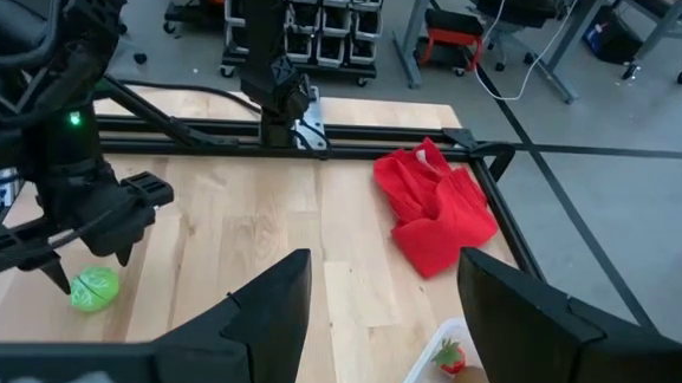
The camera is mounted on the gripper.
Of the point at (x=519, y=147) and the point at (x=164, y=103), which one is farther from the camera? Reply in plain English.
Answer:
Out of the point at (x=164, y=103) and the point at (x=519, y=147), the one further from the camera is the point at (x=519, y=147).
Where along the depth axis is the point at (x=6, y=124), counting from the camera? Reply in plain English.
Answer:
Measured from the camera, the point at (x=6, y=124) is 27.9 centimetres away.
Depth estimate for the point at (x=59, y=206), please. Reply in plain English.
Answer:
The z-distance from the camera to the point at (x=59, y=206) is 34.0 centimetres.
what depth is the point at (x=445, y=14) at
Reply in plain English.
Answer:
Seen from the camera, the point at (x=445, y=14) lies at a depth of 260.2 centimetres.
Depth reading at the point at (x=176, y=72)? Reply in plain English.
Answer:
The camera sees the point at (x=176, y=72) at a depth of 216.3 centimetres.
